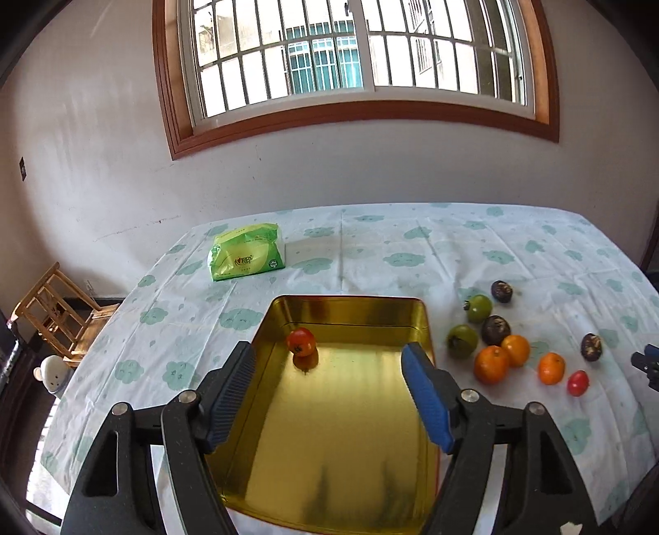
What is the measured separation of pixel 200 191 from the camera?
0.878 meters

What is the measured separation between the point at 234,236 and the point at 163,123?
76.4 centimetres

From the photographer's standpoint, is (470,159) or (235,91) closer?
(470,159)

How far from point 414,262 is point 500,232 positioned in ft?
0.843

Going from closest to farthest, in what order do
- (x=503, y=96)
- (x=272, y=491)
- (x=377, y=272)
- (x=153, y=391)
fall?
(x=272, y=491) < (x=153, y=391) < (x=377, y=272) < (x=503, y=96)

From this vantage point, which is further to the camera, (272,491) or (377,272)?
(377,272)

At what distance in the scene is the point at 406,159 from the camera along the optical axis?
2.470 feet

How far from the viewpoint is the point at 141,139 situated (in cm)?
73.5

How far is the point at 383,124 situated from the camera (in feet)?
2.278

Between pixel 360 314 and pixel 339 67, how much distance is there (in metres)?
0.988

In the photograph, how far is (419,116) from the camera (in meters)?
0.655

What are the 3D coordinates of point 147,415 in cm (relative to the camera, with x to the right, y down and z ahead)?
(-6.4, 4.8, 6.3)

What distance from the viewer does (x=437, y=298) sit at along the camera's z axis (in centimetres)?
33.2

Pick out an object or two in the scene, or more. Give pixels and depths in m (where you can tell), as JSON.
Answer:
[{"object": "gold tin tray", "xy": [354, 461], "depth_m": 0.180}, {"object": "wooden chair", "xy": [58, 314]}, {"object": "green tissue pack", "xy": [247, 257], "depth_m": 0.418}, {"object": "small red tomato", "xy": [578, 383]}]

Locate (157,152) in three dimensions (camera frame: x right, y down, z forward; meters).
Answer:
(-0.705, -0.526, 0.775)

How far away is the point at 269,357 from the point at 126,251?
1.344m

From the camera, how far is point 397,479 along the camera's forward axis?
0.160m

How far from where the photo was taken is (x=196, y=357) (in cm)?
29.3
